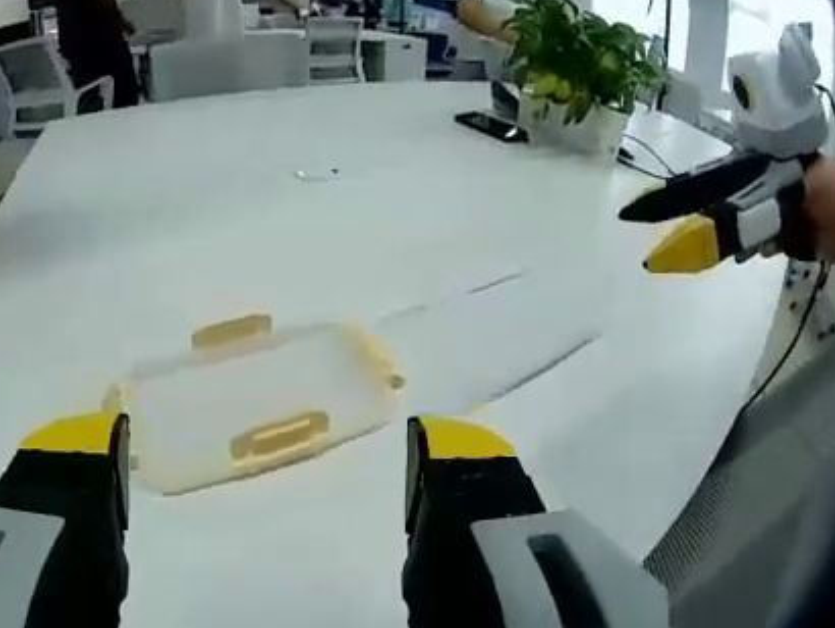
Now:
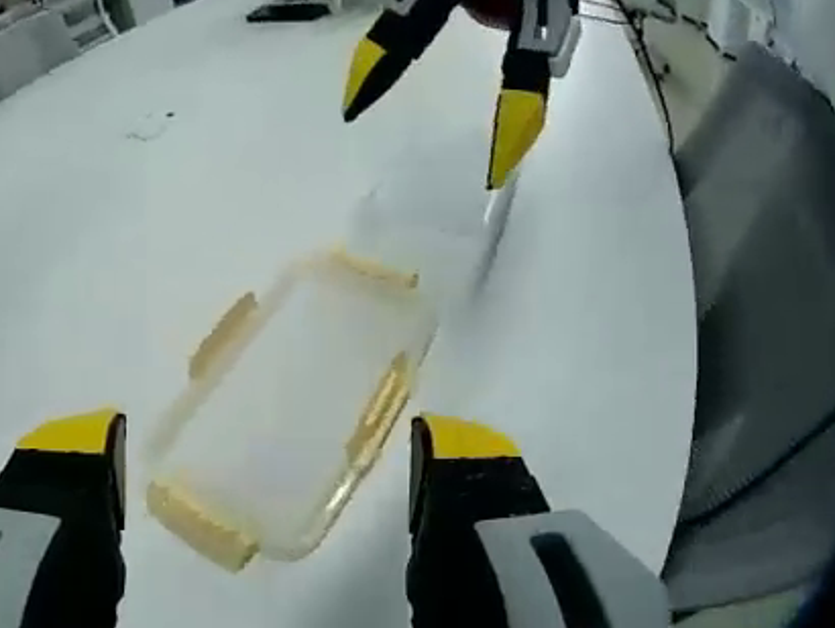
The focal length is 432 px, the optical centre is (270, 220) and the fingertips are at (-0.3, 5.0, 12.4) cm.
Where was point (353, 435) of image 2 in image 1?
[241, 439]
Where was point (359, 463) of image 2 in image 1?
[243, 466]
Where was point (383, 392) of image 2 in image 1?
[287, 427]
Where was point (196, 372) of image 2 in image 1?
[198, 344]
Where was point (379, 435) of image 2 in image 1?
[272, 459]
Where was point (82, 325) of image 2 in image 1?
[161, 280]
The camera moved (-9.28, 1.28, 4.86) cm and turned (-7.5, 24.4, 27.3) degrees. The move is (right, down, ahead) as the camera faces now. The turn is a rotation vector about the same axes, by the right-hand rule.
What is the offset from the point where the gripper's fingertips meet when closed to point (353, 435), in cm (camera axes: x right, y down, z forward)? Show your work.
Match in image 1: (241, 439)
Lens distortion: significant, but it mostly cancels in the depth
Without the rotation = (241, 439) rotated by (7.5, -24.4, -27.3) degrees = (153, 418)
Shift in x = 153 - 353 = -200 px
Pixels from centre = 153 - 270 = -117 px
Depth = (focal length × move right - pixels from centre × move ahead) / shift = (432 × (-9.28) - (-117) × 4.86) / (-200) = (-4008.96 - (-568.62)) / (-200) = -3440.34 / (-200) = 17.2 cm
Right of the camera ≈ 3.7 cm
Down from the camera ≈ 9.5 cm
Offset = (right, down, depth) - fingertips = (3.7, 9.5, 17.2) - (-0.3, 5.0, 12.4) = (4.0, 4.5, 4.8) cm
Would the fingertips close on that exact spot? no
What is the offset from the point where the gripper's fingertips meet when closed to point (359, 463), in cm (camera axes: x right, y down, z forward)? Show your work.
Match in image 1: (243, 466)
Lens distortion: significant, but it mostly cancels in the depth
Without the rotation = (243, 466) rotated by (7.5, -24.4, -27.3) degrees = (167, 438)
Shift in x = 167 - 359 = -192 px
Pixels from centre = 167 - 270 = -103 px
Depth = (focal length × move right - pixels from centre × move ahead) / shift = (432 × (-9.28) - (-103) × 4.86) / (-192) = (-4008.96 - (-500.58)) / (-192) = -3508.38 / (-192) = 18.3 cm
Right of the camera ≈ 4.3 cm
Down from the camera ≈ 11.9 cm
Offset = (right, down, depth) - fingertips = (4.3, 11.9, 18.3) - (-0.3, 5.0, 12.4) = (4.6, 6.9, 5.9) cm
Would the fingertips close on that exact spot? no
